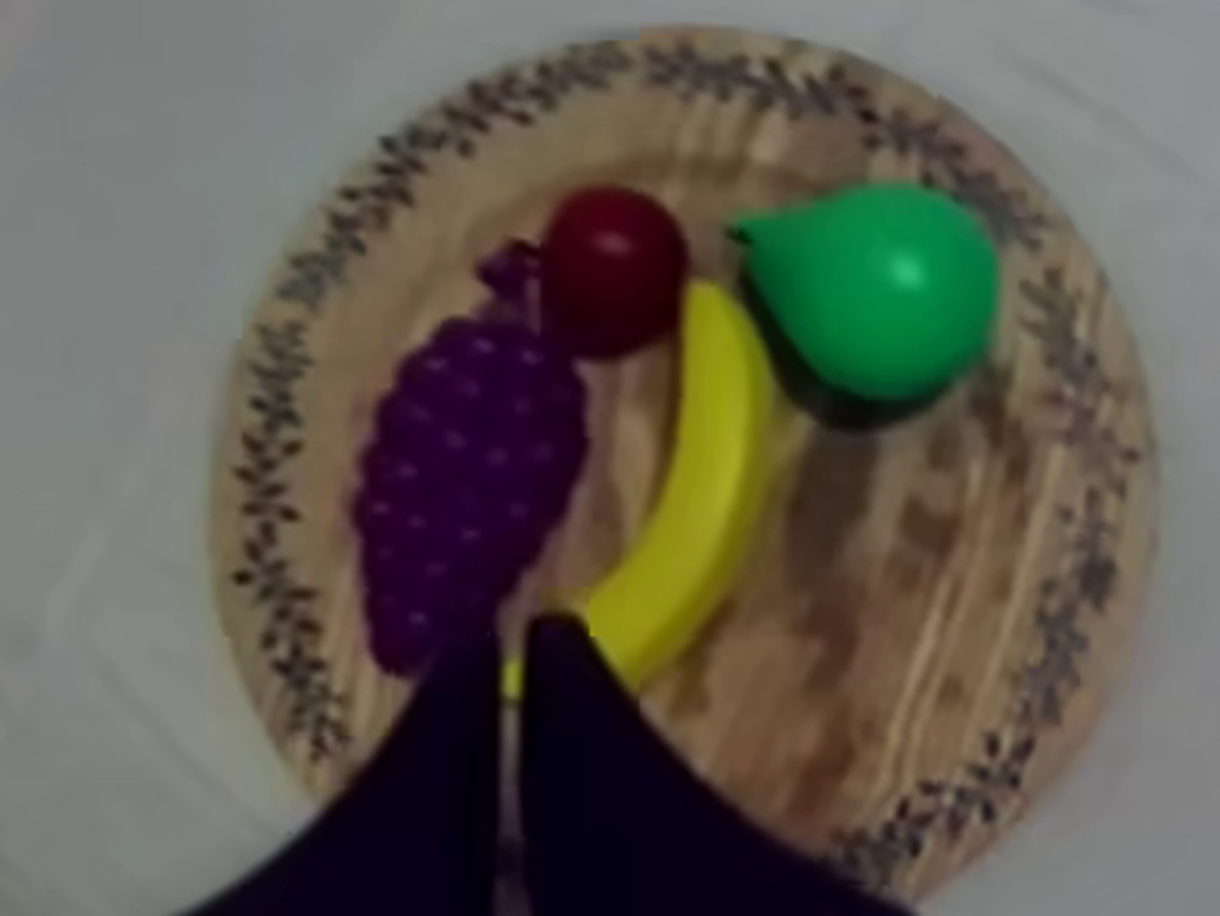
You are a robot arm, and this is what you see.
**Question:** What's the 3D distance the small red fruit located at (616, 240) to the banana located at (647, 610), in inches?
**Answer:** Around 4.6 inches.

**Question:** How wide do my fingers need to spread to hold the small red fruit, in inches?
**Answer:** Around 1.9 inches, I'd say.

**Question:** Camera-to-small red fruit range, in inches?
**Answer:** Around 15.0 inches.

